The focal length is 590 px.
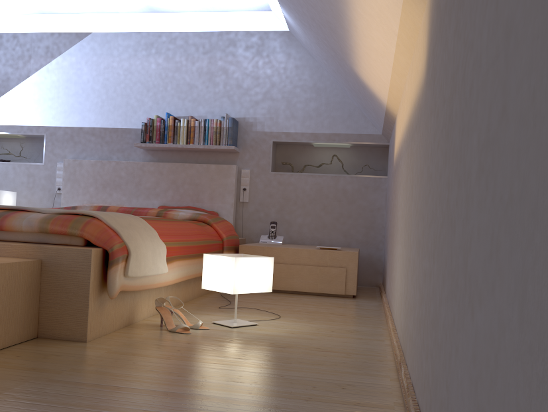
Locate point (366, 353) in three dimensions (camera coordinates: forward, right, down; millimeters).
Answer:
(2314, 363, 583)

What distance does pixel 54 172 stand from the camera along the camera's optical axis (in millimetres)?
5542

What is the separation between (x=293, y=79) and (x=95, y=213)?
3.12 meters

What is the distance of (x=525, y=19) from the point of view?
25.1 inches

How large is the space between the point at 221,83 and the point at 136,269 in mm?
3138

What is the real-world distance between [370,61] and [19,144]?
4086 mm

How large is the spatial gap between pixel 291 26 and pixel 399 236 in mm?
2692

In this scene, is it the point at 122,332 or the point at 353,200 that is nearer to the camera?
the point at 122,332

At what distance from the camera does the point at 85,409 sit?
1461 mm

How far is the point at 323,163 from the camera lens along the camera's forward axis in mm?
5300

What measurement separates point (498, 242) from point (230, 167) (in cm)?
453

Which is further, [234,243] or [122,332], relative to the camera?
[234,243]

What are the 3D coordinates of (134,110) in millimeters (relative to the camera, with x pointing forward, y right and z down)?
(5439, -1291, -885)

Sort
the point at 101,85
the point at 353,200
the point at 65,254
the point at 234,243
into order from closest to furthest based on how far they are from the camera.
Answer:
the point at 65,254 < the point at 234,243 < the point at 353,200 < the point at 101,85

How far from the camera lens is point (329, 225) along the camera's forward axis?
5119 millimetres

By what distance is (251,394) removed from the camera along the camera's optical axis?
1674 millimetres

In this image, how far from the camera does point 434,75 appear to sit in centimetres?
157

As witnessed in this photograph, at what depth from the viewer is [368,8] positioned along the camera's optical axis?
2.58 meters

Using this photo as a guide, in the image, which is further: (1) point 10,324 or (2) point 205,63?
(2) point 205,63

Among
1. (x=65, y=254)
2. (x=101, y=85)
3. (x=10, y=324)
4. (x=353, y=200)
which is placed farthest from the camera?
(x=101, y=85)

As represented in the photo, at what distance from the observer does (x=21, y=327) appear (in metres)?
2.15

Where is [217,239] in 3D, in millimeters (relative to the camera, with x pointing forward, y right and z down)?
(4014, -386, 227)

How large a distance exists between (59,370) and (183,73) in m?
3.97
